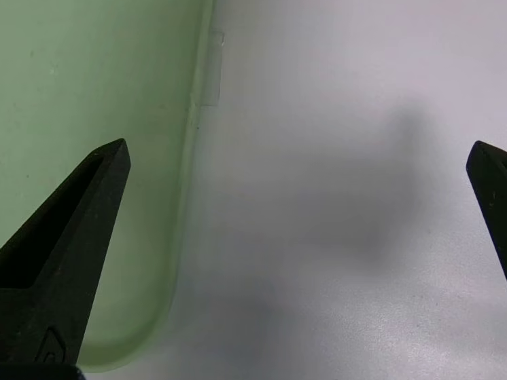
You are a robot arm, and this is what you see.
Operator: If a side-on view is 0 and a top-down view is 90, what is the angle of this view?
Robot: 82°
